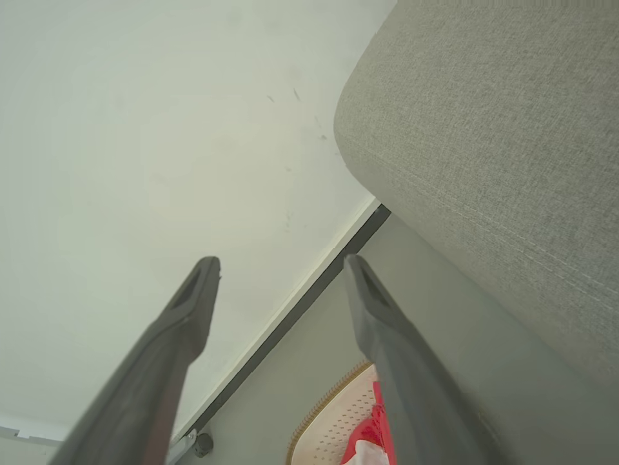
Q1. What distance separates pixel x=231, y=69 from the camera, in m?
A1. It's 0.53 m away.

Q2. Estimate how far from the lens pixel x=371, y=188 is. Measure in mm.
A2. I'd say 419 mm.

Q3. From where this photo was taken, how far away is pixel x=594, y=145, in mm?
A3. It's roughly 159 mm from the lens.

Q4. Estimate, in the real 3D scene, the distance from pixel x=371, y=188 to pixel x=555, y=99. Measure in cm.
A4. 24 cm

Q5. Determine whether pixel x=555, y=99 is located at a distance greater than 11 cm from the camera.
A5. Yes

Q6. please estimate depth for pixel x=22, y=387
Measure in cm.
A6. Looks like 73 cm.

